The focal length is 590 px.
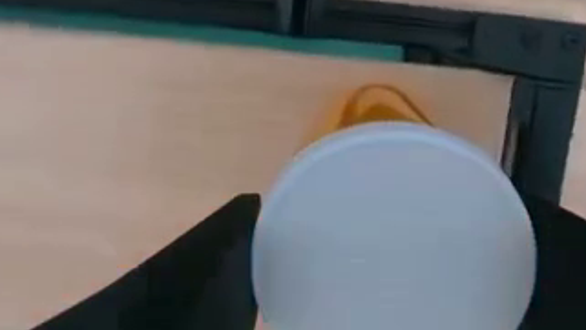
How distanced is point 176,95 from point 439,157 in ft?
0.32

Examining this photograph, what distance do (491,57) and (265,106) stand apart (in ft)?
0.21

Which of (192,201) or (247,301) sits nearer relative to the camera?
(247,301)

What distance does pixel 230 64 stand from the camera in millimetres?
164

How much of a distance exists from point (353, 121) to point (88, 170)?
0.252 ft

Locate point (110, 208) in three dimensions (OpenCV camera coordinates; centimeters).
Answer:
(-5.2, 1.2, 17.5)

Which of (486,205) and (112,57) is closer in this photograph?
(486,205)

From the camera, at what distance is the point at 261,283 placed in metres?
0.09

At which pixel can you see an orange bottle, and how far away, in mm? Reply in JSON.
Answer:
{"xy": [389, 252], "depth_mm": 91}

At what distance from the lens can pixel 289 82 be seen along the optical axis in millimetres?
165

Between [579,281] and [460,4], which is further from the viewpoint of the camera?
[460,4]

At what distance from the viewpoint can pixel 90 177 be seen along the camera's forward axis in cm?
17.2

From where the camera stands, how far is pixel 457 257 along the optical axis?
9.0 centimetres

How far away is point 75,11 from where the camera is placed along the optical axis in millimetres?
164

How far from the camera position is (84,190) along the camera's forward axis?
6.83 inches

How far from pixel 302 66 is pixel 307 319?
0.09 metres

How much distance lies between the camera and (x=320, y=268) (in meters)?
0.09

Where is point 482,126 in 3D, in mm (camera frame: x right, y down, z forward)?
(55, -11, 169)
